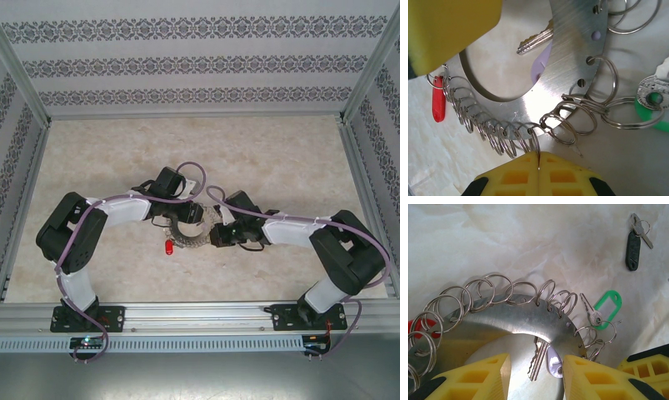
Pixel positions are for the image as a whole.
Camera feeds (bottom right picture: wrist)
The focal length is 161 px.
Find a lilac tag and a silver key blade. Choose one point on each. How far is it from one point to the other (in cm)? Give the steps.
Lilac tag: at (554, 362), depth ≈ 13.1 cm
Silver key blade: at (538, 361), depth ≈ 12.6 cm
Offset in the image plane ≈ 1.3 cm
Depth offset = 13.1 − 12.6 = 0.5 cm
Distance = √(offset in the image plane² + depth offset²) = √(1.3² + 0.5²) = 1.4 cm
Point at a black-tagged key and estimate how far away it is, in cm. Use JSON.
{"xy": [633, 245], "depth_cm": 18.4}
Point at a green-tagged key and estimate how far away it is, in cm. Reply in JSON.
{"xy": [606, 304], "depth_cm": 16.3}
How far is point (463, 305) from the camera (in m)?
0.103
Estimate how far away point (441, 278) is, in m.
0.098
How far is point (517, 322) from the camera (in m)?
0.119
